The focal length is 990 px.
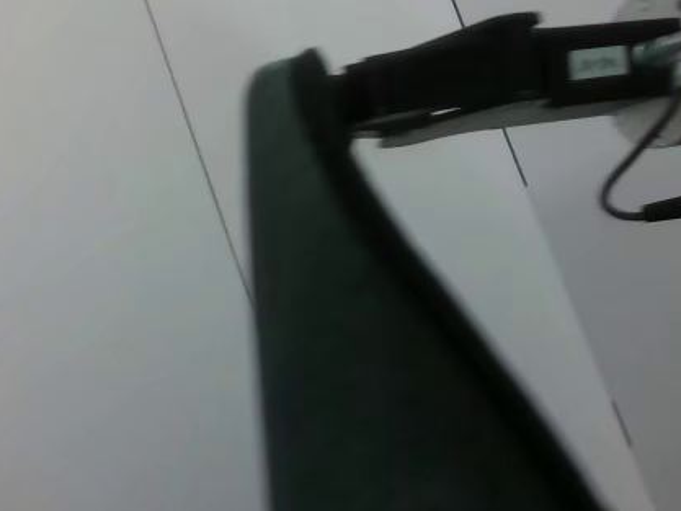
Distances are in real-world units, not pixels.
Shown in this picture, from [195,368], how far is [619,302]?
453 millimetres

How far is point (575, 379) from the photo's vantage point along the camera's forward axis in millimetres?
853

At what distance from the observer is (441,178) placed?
0.82m

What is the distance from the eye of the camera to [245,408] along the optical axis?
596mm

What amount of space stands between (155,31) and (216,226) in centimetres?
13.4

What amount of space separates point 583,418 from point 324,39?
37.8cm

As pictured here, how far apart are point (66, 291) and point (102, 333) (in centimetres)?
3.0

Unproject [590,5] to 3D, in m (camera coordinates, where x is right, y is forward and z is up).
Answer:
(0.215, 0.886, 0.216)

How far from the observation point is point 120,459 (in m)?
0.53

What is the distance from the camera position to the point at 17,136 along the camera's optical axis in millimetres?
548

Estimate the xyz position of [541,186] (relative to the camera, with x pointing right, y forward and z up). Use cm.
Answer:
(18.2, 92.0, 6.2)

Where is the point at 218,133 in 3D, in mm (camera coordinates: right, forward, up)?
(-81, 658, 81)

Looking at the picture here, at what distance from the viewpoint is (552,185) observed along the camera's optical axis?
2.998 feet

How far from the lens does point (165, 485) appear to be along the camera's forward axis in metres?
0.54

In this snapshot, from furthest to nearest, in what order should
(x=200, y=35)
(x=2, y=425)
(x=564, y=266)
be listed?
(x=564, y=266) > (x=200, y=35) > (x=2, y=425)

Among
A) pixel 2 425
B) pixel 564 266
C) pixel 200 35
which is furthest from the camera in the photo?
pixel 564 266

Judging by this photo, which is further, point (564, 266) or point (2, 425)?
point (564, 266)

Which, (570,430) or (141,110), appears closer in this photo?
(141,110)

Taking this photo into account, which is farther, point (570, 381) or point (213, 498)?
point (570, 381)

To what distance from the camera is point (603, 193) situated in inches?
33.96

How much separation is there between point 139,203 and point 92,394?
12.5 cm

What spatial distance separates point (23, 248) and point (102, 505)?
14.2 centimetres

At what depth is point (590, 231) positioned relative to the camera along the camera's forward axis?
2.947 ft
